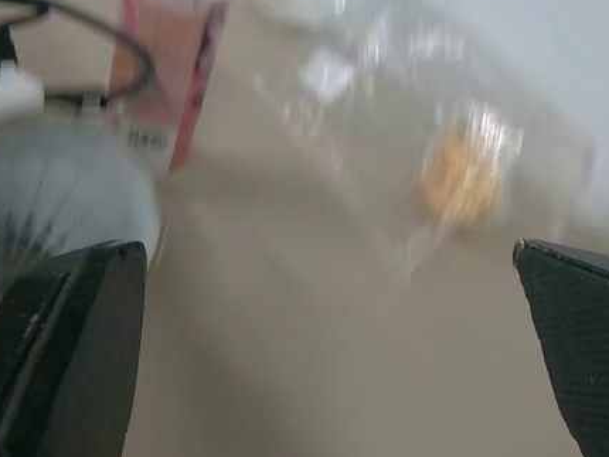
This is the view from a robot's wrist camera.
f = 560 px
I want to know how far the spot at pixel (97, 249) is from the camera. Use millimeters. roughly 82 mm
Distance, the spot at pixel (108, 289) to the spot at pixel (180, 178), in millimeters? roughly 345 mm
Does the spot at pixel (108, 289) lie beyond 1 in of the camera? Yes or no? yes
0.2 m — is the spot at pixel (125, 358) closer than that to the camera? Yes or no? yes
